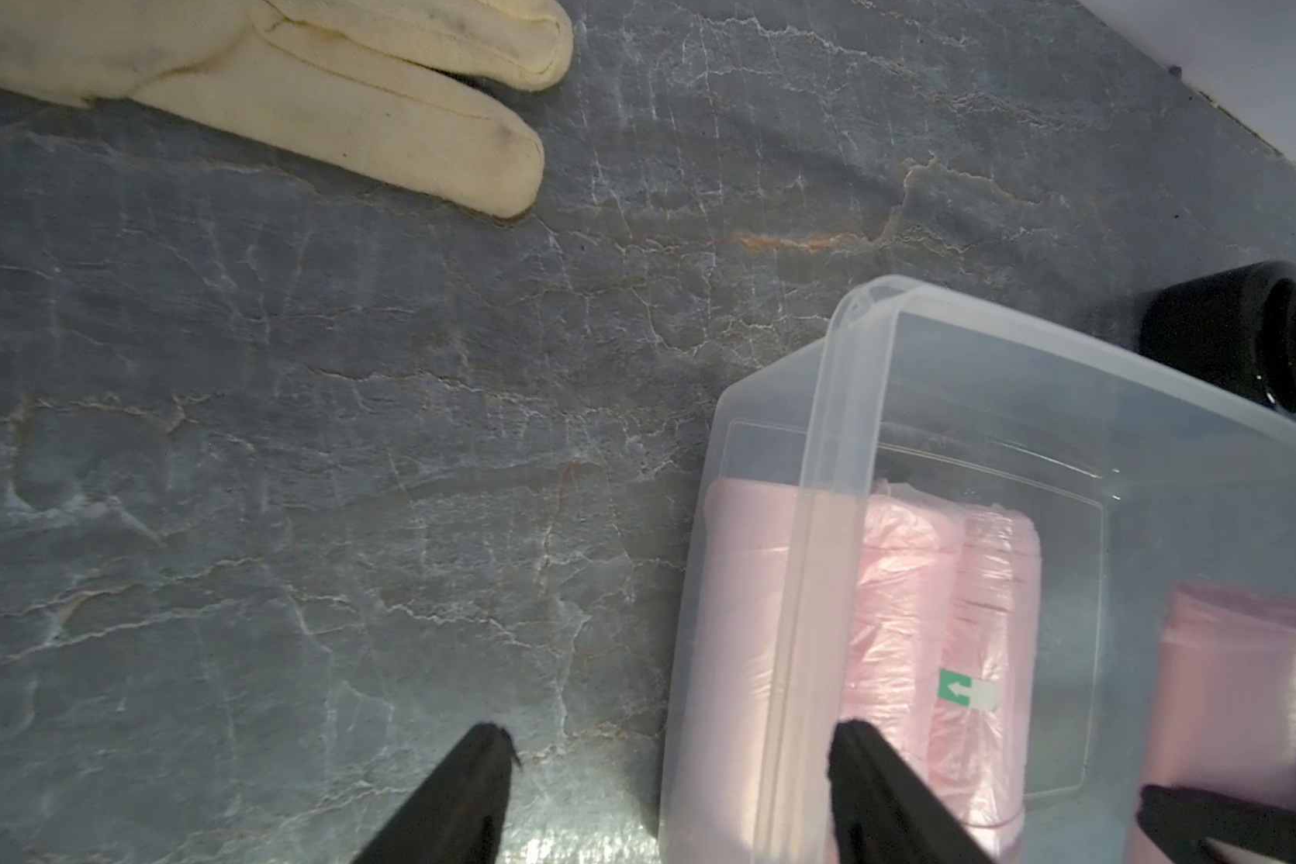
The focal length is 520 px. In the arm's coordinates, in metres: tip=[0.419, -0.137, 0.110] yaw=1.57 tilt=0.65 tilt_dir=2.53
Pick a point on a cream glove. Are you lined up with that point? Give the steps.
Cream glove: pixel (362, 83)
Going straight down, the gripper lands at: (552, 626)
Error right in the picture ≈ -0.059 m
Error up in the picture ≈ 0.157 m
Picture right, in the arm's axes = (cos(yaw), sin(yaw)) = (cos(1.57), sin(1.57)) = (0.001, 1.000)
Picture up, in the arm's axes = (-sin(yaw), cos(yaw)) = (-1.000, 0.001)
Move = error right × picture right + error up × picture up = -0.059 × (0.001, 1.000) + 0.157 × (-1.000, 0.001) = (-0.157, -0.059) m
Goal = tip + move = (0.419, -0.137) + (-0.157, -0.059) = (0.262, -0.196) m
Distance to move = √((-0.157)² + (-0.059)²) = 0.168 m
Lined up (within 0.02 m)? 0.168 ≥ 0.02, so no
